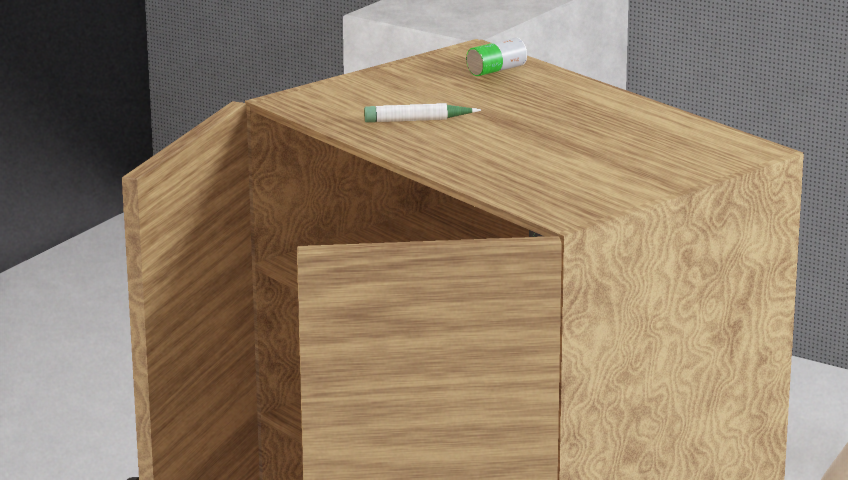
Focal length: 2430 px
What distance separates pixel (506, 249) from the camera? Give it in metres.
1.8

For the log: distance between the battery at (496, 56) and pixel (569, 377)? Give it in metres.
0.4

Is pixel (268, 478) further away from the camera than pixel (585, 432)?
Yes.

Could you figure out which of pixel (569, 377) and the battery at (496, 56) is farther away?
battery at (496, 56)

